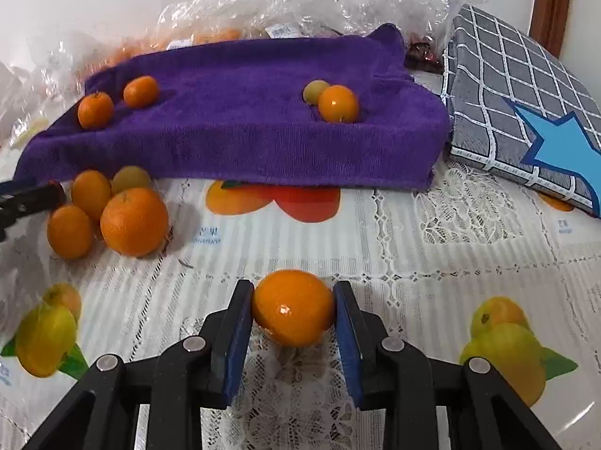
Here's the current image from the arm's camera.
Pick the item nearer the photo's right edge: the orange at (x=293, y=306) or the yellowish fruit at (x=510, y=347)?
The yellowish fruit.
From the camera's view, does putting your hand on the left side of the yellowish fruit at (x=510, y=347) and pushing move the yellowish fruit at (x=510, y=347) toward the orange at (x=293, y=306)?
No.
